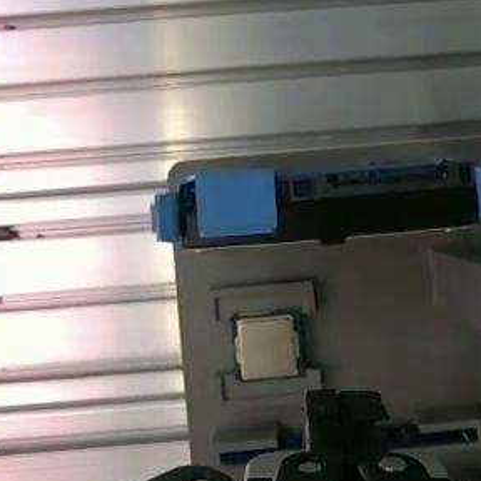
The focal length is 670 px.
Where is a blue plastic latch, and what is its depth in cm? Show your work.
Position in the image: (236, 199)
Opposite edges: (195, 205), (275, 200)
Size in pixels = sqrt((275 - 195)^2 + (205 - 200)^2) = 80 px
Actual size ≈ 2.6 cm
Distance = focal length * actual size / size in pixels = 670 * 2.6 / 80 = 21.8 cm
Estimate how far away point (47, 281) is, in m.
0.373
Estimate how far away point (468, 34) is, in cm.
38.4
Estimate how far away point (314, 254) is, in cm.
36.7
